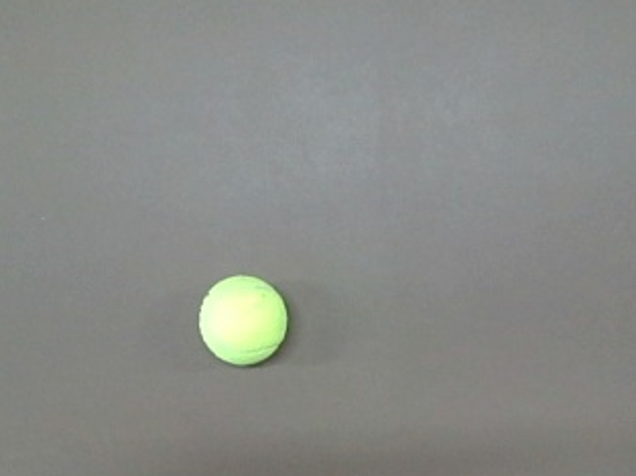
What's the camera's distance to the yellow-green tennis ball?
A: 0.579 m
B: 2.093 m
C: 0.888 m
D: 1.364 m
A
Judging by the image, how wide do you think the yellow-green tennis ball is?
A: 0.067 m
B: 0.115 m
A
